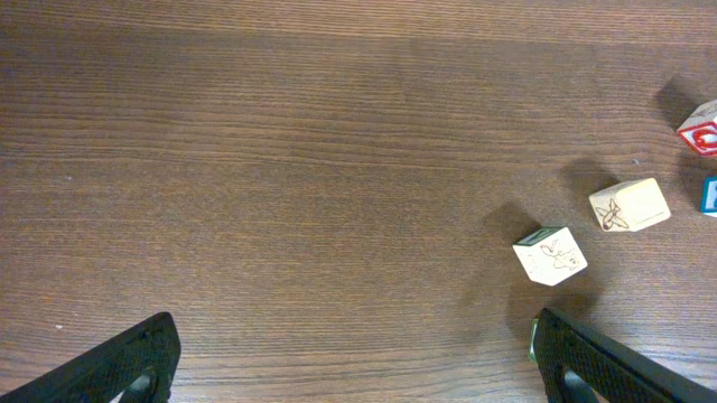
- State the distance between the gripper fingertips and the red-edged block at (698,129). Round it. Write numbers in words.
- thirteen inches
